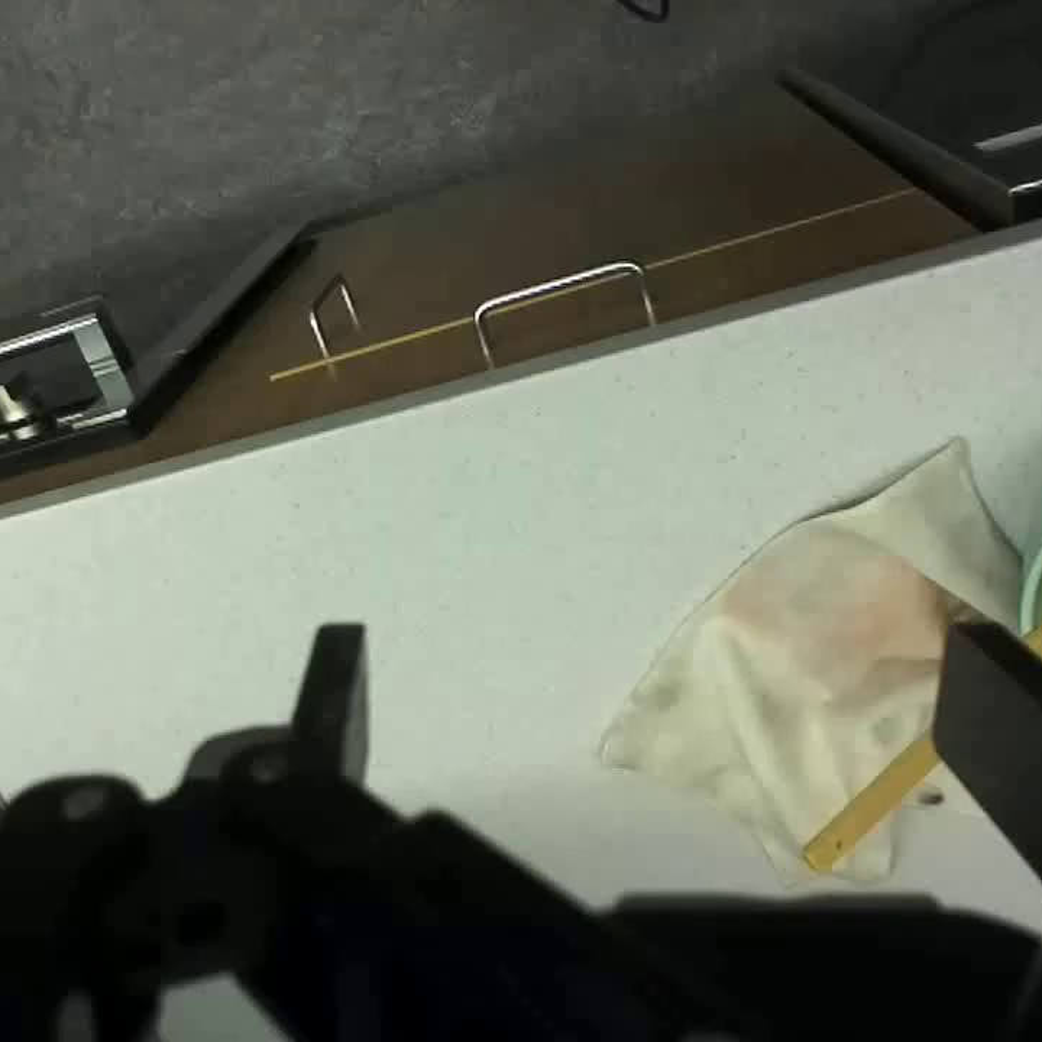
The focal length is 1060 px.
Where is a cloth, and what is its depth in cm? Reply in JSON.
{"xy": [782, 696], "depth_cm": 62.2}
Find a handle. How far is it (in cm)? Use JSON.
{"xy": [602, 272], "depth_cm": 68.4}
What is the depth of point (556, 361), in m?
0.560
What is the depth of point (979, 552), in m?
0.557
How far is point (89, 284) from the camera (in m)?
1.603
